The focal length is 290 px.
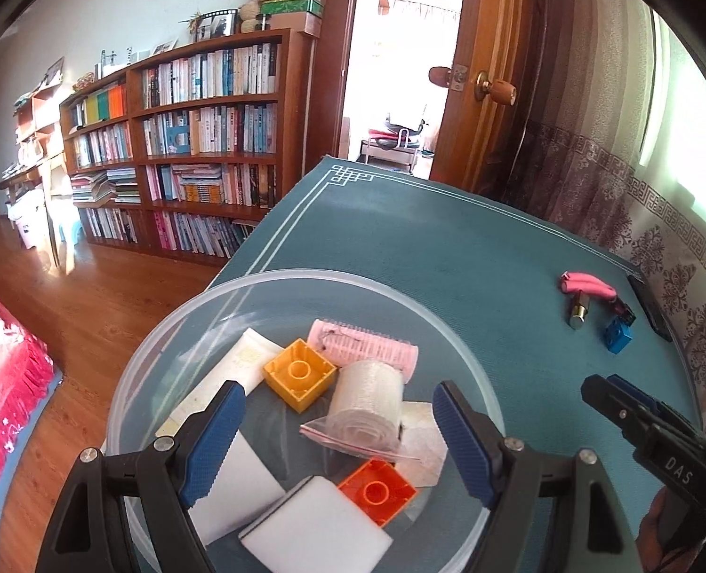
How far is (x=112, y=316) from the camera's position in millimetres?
1004

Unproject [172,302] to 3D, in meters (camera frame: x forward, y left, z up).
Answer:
(1.133, 0.817, -0.063)

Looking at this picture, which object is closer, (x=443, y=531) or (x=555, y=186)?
(x=443, y=531)

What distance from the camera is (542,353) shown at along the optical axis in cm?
22.4

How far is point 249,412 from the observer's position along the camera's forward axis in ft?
0.510

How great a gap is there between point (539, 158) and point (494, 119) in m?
0.207

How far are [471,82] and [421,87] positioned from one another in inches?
114.17

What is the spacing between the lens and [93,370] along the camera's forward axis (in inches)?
30.55

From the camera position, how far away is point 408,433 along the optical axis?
5.35 inches

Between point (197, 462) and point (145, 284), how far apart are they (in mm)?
1520

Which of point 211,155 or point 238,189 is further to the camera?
point 238,189

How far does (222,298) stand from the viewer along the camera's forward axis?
18.5 cm

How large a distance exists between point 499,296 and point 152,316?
130.2 cm

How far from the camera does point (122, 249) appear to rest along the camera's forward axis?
1.396m

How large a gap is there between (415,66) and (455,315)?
3372mm

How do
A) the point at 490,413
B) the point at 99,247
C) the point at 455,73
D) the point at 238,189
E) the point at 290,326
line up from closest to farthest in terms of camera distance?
the point at 490,413 → the point at 290,326 → the point at 455,73 → the point at 238,189 → the point at 99,247

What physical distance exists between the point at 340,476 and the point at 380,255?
21.5 centimetres

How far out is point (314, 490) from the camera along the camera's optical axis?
0.104 metres

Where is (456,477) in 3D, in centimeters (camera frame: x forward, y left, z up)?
(13.7, -6.4, -11.3)

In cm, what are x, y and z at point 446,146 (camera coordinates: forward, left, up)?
(49.1, -18.2, 27.1)

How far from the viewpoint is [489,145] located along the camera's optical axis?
0.645 m

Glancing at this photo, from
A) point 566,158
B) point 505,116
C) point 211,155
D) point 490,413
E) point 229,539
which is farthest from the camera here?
point 211,155

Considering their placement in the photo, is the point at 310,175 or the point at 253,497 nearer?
the point at 253,497
